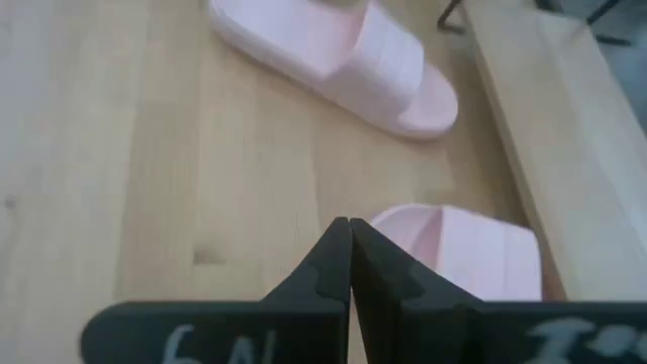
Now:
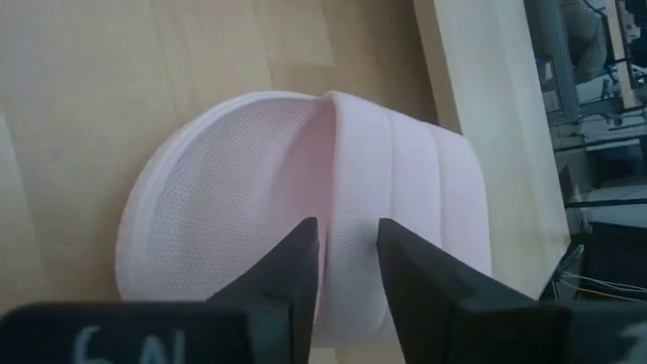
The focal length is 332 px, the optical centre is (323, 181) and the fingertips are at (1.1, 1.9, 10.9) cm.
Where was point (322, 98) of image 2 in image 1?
[437, 207]
